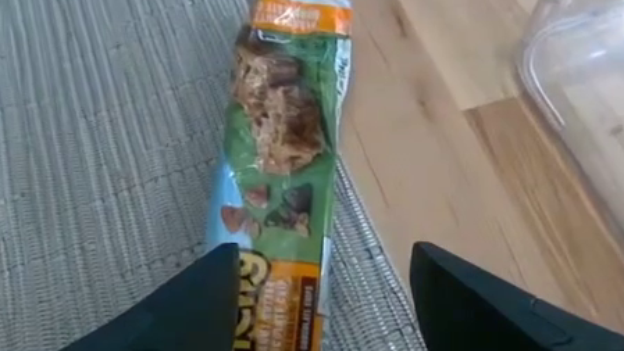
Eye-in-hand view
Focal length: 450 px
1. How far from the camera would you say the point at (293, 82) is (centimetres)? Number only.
14.0
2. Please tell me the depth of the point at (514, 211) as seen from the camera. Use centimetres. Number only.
14.4
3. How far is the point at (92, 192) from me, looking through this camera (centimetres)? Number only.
13.7
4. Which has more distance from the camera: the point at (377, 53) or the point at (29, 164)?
point at (377, 53)
